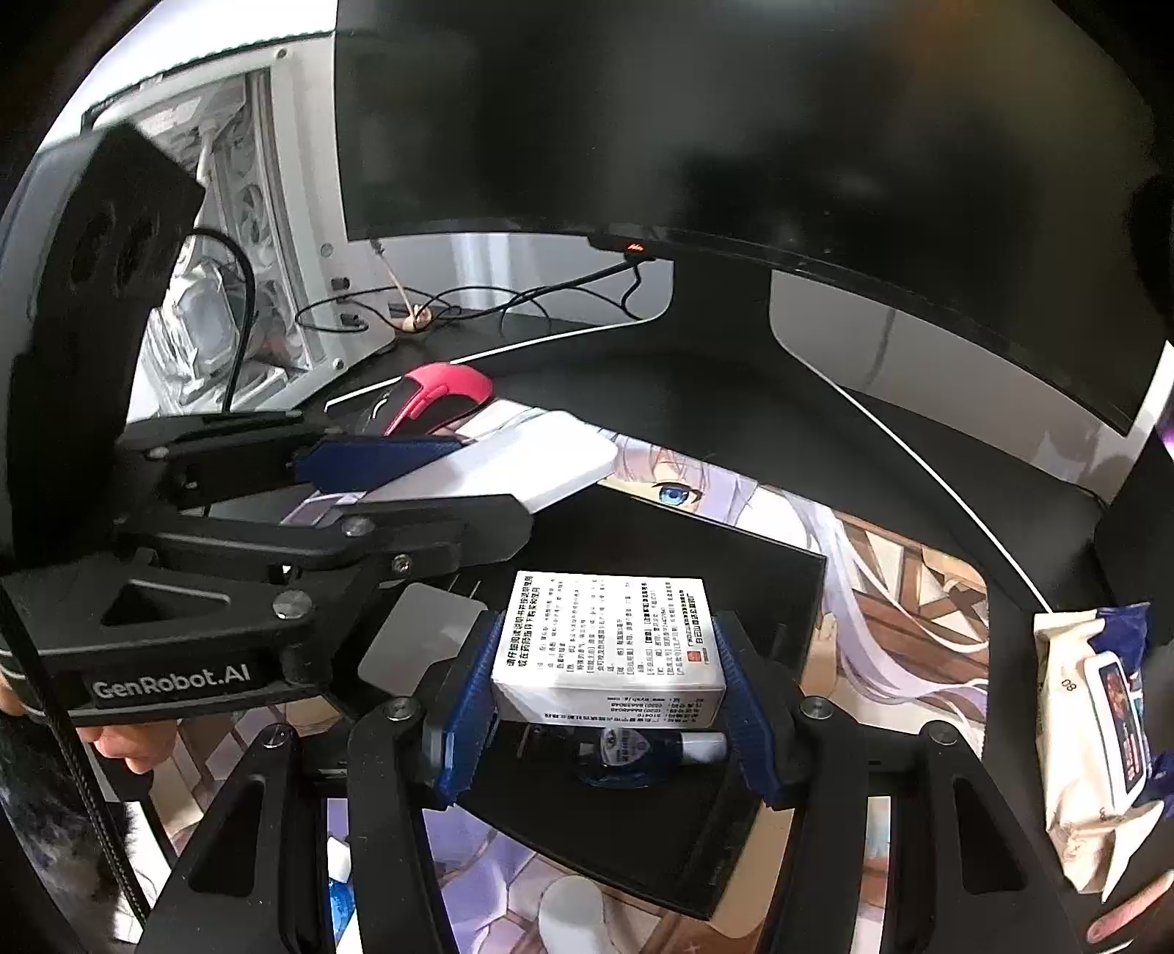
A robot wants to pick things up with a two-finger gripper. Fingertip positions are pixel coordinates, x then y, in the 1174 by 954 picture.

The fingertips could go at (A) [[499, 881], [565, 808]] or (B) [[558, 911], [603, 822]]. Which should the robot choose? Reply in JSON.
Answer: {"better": "A", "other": "slips"}

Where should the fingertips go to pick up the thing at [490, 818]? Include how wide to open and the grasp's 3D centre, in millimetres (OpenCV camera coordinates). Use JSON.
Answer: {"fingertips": [[500, 863], [535, 810]], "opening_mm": 26, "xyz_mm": [-33, 121, 132]}

